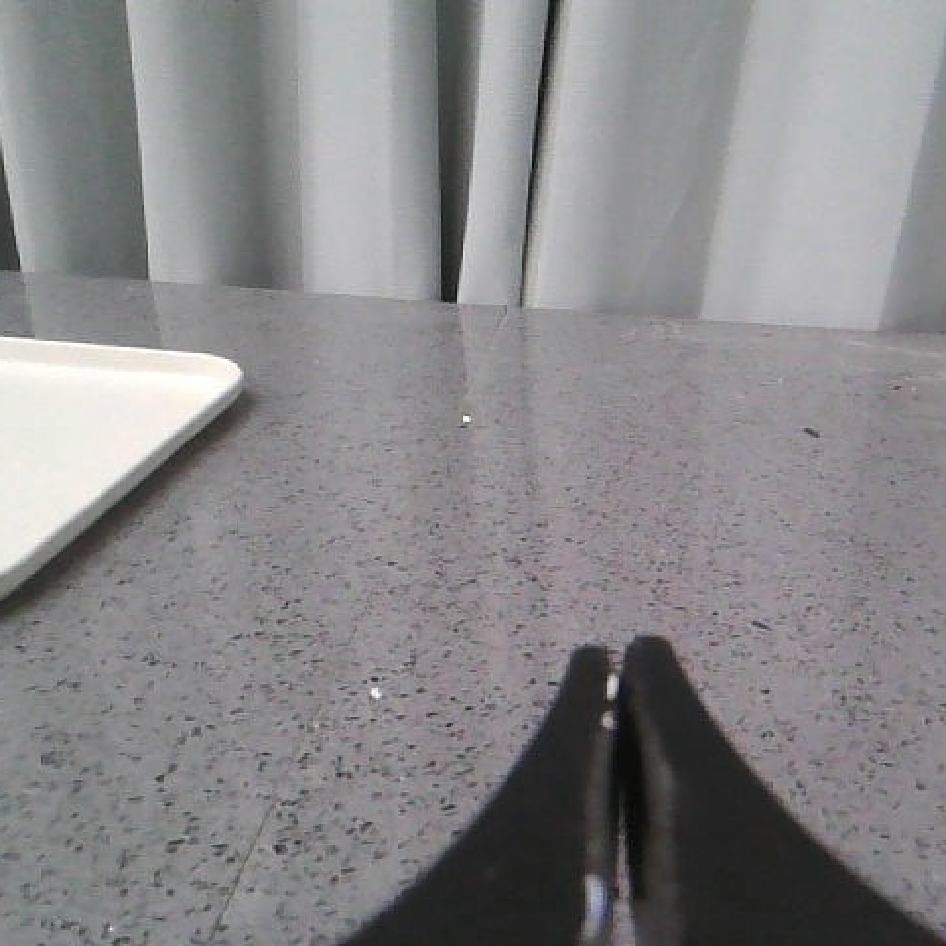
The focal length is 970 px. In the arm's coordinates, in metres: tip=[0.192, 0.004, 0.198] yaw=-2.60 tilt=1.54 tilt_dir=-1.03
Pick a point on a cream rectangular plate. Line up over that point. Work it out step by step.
Cream rectangular plate: at (77, 444)
Where the gripper would land: below the image
Offset right in the image ≈ -0.214 m
Offset up in the image ≈ 0.261 m
Image right, in the arm's axes = (cos(yaw), sin(yaw)) = (cos(-2.60), sin(-2.60)) = (-0.857, -0.516)
Image up, in the arm's axes = (-sin(yaw), cos(yaw)) = (0.516, -0.857)
Move = offset right · image right + offset up · image up = -0.214 · (-0.857, -0.516) + 0.261 · (0.516, -0.857) = (0.318, -0.113) m
Goal = tip + move = (0.192, 0.004) + (0.318, -0.113) = (0.510, -0.109) m
Length of the move = √(0.318² + (-0.113)²) = 0.337 m
Lined up before the move (within 0.02 m)? 0.337 ≥ 0.02, so no
